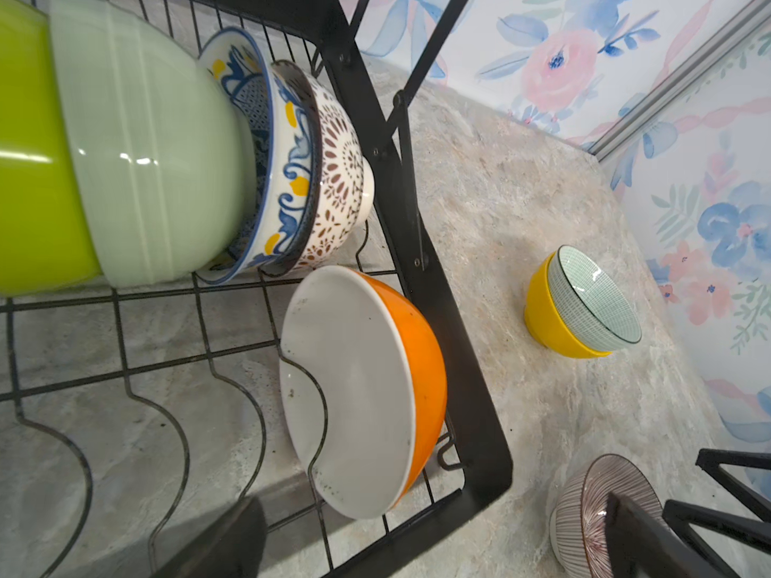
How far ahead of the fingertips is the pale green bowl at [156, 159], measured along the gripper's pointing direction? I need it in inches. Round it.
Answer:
~3 inches
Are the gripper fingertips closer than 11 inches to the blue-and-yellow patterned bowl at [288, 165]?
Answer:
yes
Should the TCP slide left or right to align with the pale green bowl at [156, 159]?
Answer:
left
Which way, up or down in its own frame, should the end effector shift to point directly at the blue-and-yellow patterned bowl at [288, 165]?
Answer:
up
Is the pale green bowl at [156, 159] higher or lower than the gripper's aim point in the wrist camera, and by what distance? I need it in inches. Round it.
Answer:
3 inches up
